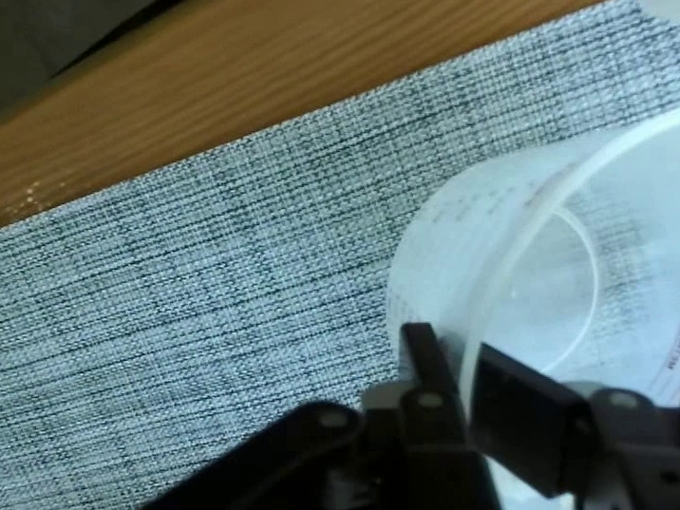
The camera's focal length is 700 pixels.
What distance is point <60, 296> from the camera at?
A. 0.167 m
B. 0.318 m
B. 0.318 m
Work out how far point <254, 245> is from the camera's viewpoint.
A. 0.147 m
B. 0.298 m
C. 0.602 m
B. 0.298 m
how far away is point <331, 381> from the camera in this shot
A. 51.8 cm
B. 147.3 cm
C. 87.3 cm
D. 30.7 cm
D. 30.7 cm
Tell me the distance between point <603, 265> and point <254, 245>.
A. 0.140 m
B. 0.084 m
A. 0.140 m
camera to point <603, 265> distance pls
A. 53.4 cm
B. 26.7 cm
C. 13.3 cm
B. 26.7 cm
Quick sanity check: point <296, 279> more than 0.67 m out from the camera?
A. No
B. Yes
A. No
